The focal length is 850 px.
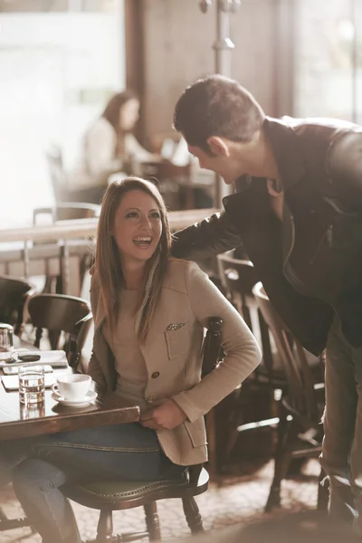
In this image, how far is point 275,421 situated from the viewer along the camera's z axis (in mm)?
3527

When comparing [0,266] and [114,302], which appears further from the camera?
[0,266]

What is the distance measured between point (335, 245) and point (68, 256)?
7.83ft

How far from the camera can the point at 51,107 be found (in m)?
10.2

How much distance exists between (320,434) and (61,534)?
45.0 inches

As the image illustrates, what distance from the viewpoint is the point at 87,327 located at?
2561 mm

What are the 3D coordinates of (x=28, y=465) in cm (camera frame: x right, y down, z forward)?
(-37, 48, 208)

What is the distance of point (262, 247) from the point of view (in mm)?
2166

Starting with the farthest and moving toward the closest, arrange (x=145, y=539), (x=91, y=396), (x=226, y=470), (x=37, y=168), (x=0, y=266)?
1. (x=37, y=168)
2. (x=0, y=266)
3. (x=226, y=470)
4. (x=145, y=539)
5. (x=91, y=396)

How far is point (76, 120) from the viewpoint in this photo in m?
10.2

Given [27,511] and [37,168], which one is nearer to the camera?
[27,511]

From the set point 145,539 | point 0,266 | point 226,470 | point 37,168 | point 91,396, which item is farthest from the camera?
point 37,168

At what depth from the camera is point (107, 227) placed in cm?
232

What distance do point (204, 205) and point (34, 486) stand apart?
22.0 feet

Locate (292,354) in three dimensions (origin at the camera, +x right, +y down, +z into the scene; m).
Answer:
(0.40, 0.29, 2.99)

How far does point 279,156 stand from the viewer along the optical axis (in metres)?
2.03

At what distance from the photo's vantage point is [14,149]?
10078 mm

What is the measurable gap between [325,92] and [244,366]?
26.8 ft

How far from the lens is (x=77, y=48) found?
10.3 metres

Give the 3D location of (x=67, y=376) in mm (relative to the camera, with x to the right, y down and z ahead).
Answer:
(-270, 249, 2016)

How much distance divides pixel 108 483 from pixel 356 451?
63cm

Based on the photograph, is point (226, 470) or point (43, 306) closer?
point (43, 306)

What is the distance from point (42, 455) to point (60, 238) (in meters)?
1.78
